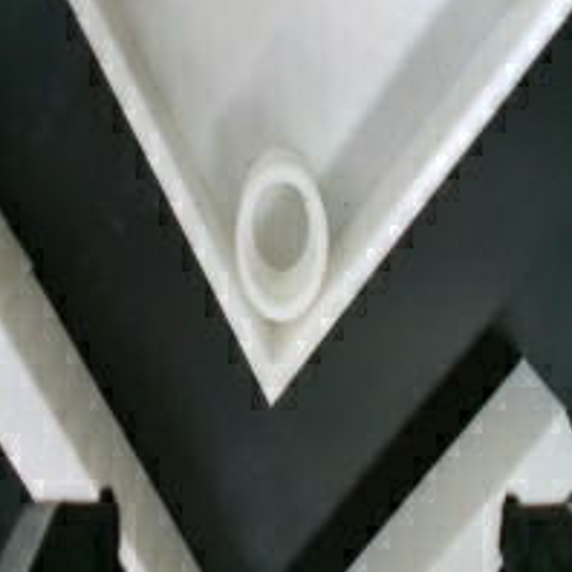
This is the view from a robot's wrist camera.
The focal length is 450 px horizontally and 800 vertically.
Estimate how far from the lens point x=197, y=235 is.
15.5 cm.
Estimate the true distance between point x=319, y=41 and point x=140, y=374.
About 10.6 cm, straight-line.
is point x=524, y=426 closer than 30 cm to the camera
Yes
Tell me the distance from the camera to point x=556, y=192.
19.2 cm.
Distance of point x=319, y=41 from the lens?
Approximately 17.2 cm.
Estimate the distance from the camera to point x=140, y=374.
Around 19.4 cm.
